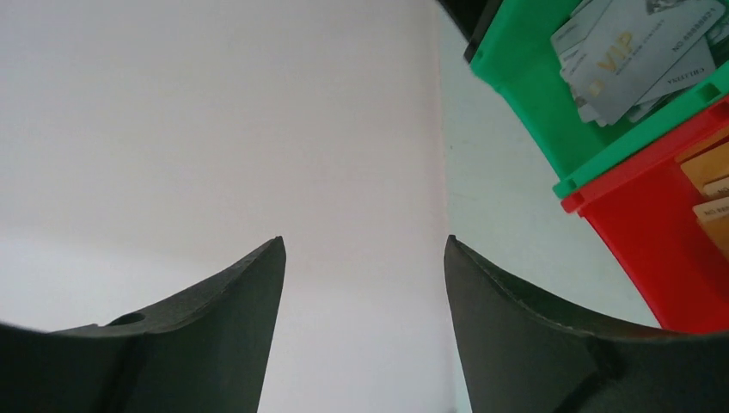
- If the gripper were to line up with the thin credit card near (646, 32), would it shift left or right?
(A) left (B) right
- (B) right
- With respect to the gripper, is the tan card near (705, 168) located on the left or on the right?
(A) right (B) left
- (A) right
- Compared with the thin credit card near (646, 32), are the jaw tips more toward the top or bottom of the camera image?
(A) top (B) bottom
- (B) bottom
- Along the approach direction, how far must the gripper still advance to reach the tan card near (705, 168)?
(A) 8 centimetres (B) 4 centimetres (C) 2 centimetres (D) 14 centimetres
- (A) 8 centimetres
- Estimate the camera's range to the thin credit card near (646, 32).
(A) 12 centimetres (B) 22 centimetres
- (B) 22 centimetres
